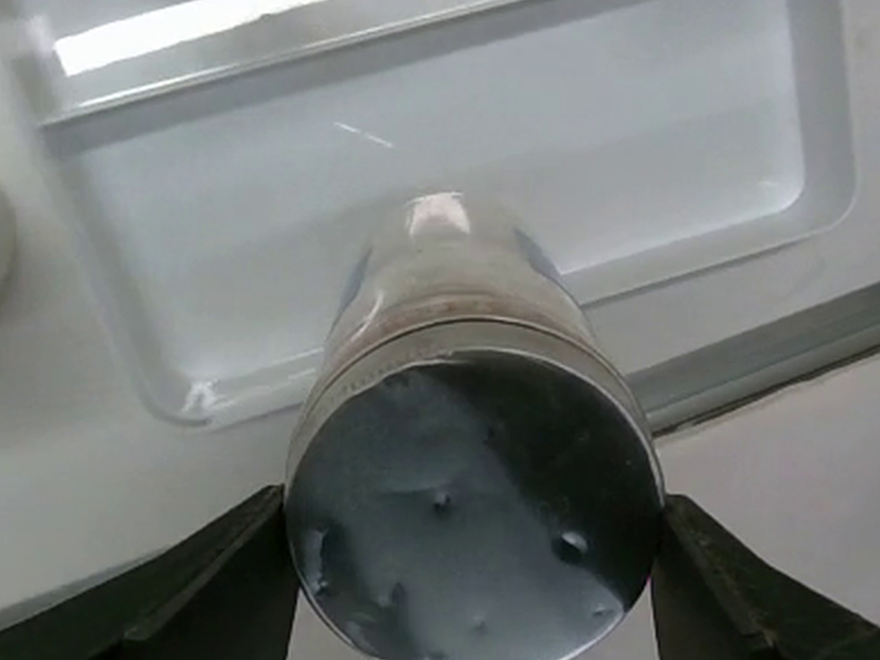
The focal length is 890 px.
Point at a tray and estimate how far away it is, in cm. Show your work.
Position in the image: (475, 28)
Opposite edges: (44, 141), (849, 141)
Size in pixels = 849 - 44 = 805 px
True size ≈ 28.9 cm
Distance from the camera = focal length × true size / size in pixels = 890 × 28.9 / 805 = 32.0 cm
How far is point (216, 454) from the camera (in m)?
0.348
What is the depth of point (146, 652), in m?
0.086
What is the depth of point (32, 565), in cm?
34.8
